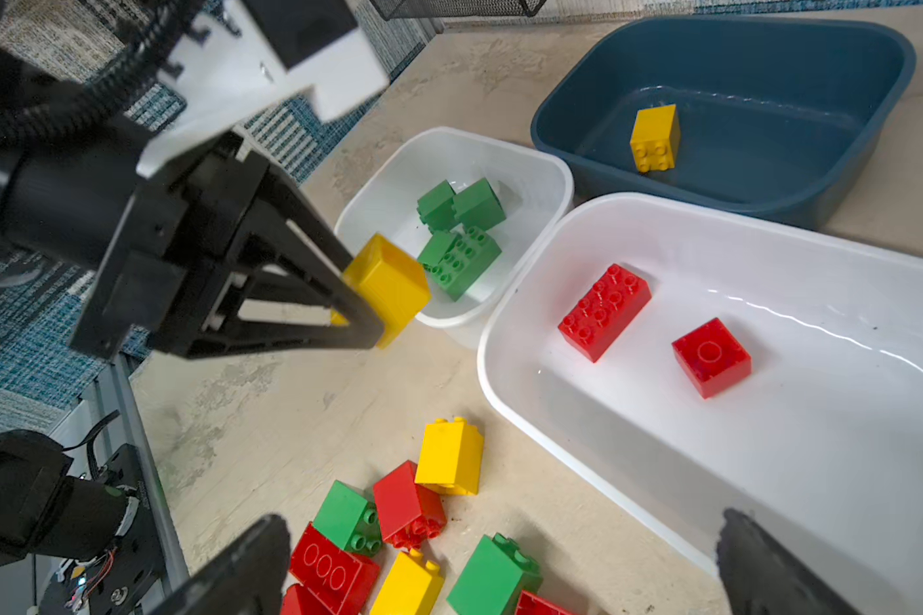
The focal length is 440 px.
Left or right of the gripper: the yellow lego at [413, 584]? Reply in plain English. For alignment with the yellow lego at [413, 584], the direction of travel is left.
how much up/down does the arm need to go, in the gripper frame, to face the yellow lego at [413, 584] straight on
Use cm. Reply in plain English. Aligning the fingers with the yellow lego at [413, 584], as seen in the wrist camera, takes a vertical move of 20 cm down.
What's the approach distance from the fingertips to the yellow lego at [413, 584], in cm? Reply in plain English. Ignoring sideways offset, the yellow lego at [413, 584] is ahead of the fingertips along the gripper's pointing direction by 11 cm.
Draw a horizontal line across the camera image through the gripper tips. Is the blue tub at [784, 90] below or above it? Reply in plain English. The blue tub at [784, 90] appears above the gripper tips in the camera image.
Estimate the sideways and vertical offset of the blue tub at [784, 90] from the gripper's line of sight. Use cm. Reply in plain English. Lining up the fingers on the blue tub means moving them 23 cm to the right and 6 cm up.
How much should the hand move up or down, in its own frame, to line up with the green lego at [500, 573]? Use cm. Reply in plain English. For the arm to point straight at the green lego at [500, 573], its up/down shift in the gripper's own frame is 16 cm down.
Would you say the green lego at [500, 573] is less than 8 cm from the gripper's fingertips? no
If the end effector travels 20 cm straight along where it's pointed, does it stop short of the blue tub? yes
